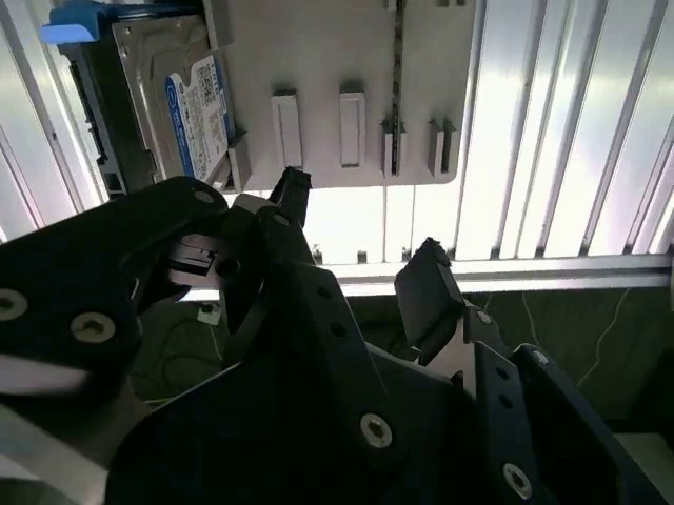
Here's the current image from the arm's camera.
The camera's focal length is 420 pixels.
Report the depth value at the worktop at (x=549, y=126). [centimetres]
Its depth is about 31.6 cm.
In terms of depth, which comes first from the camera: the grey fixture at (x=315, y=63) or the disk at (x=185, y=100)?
The disk, by the look of it.
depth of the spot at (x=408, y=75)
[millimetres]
Somewhere near 290 mm.
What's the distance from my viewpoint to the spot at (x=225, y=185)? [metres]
About 0.281 m.
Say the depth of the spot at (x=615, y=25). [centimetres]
It's about 28.0 cm away.
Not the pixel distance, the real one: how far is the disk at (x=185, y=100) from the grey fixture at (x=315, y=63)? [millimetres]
112 mm or so.
